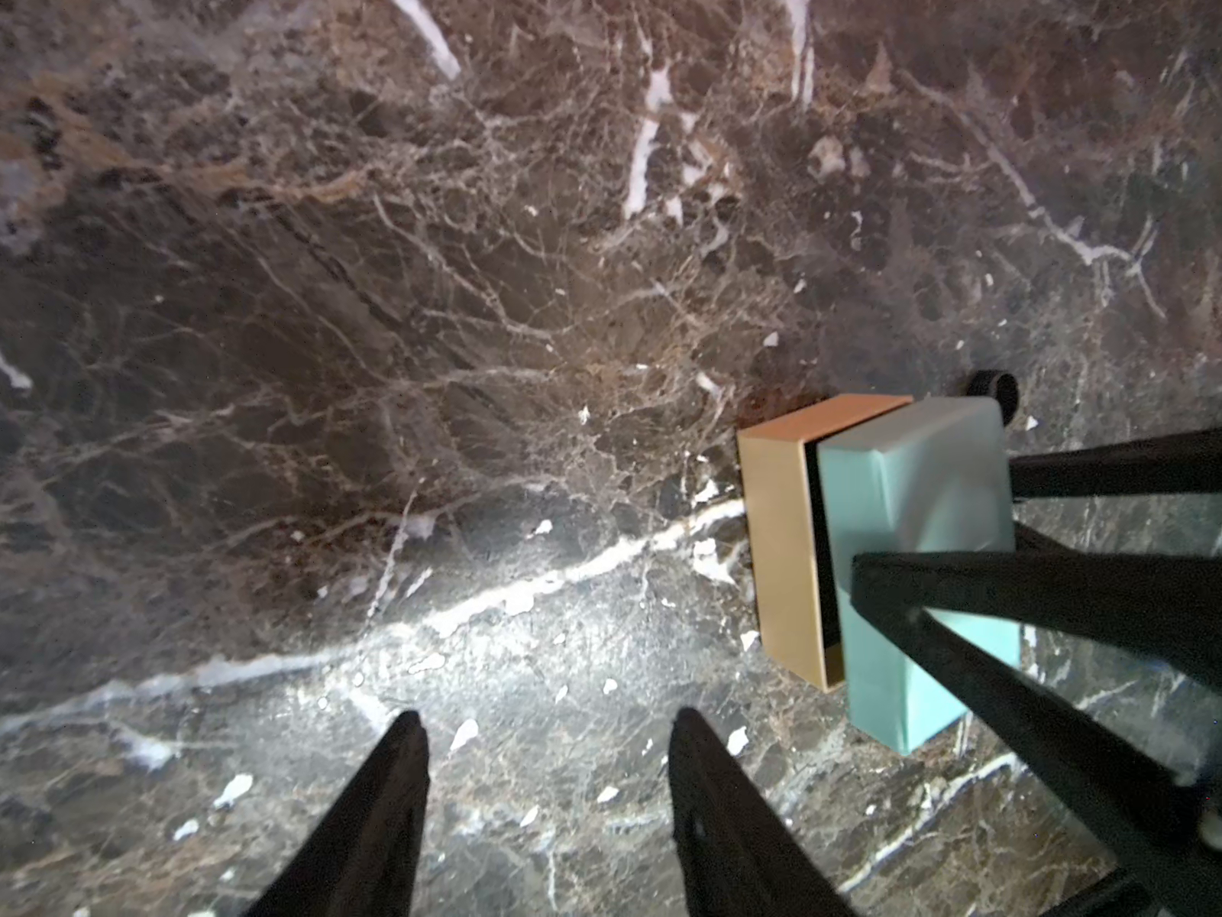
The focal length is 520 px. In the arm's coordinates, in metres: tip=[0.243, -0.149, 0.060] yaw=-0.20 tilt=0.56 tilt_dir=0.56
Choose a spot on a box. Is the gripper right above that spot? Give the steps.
Box: pixel (779, 444)
Where the gripper would land: (471, 631)
Offset right in the picture: about 0.089 m
Offset up in the picture: about 0.046 m
Picture right, in the arm's axes = (cos(yaw), sin(yaw)) = (cos(-0.20), sin(-0.20)) = (0.980, -0.199)
Picture up, in the arm's axes = (-sin(yaw), cos(yaw)) = (0.199, 0.980)
Move = offset right * picture right + offset up * picture up = 0.089 * (0.980, -0.199) + 0.046 * (0.199, 0.980) = (0.096, 0.027) m
Target = tip + move = (0.243, -0.149) + (0.096, 0.027) = (0.339, -0.122) m
Distance to move = sqrt(0.096^2 + 0.027^2) = 0.100 m
Lined up (within 0.02 m)? 0.100 >= 0.02, so no
